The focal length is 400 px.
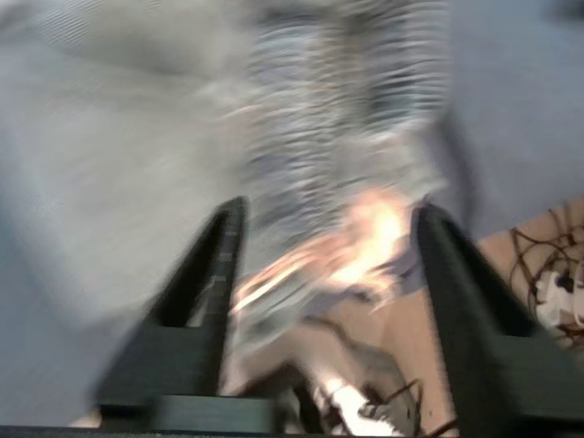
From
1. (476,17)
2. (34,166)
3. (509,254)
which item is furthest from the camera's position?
(509,254)

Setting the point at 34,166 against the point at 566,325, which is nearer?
the point at 34,166

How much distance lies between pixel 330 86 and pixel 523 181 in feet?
0.870

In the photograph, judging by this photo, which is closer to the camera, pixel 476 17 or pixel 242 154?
pixel 242 154

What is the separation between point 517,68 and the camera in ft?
1.366

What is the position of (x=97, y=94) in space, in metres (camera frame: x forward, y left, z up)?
(0.235, 0.115, 0.073)

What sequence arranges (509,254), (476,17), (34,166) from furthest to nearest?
(509,254), (476,17), (34,166)

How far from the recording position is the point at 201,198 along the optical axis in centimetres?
26.2

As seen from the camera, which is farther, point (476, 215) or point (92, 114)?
point (476, 215)

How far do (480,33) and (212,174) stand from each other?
32.0 centimetres

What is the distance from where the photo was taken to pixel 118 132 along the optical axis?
24.0 cm

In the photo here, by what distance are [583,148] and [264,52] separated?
390 millimetres

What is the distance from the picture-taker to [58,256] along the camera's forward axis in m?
0.252

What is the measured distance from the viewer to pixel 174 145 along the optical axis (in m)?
0.251

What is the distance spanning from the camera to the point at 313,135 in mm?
281

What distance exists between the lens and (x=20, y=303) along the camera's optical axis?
25.9 centimetres

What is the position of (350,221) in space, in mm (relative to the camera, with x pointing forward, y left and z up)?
(297, -43, -2)

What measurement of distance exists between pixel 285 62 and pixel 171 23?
0.077m

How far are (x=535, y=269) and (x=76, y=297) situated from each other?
3.652 ft

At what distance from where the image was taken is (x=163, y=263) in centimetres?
25.8

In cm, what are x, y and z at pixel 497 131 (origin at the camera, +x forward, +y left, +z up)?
(41.2, -21.6, 9.2)

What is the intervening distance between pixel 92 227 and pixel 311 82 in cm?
17.4

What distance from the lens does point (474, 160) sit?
1.325ft
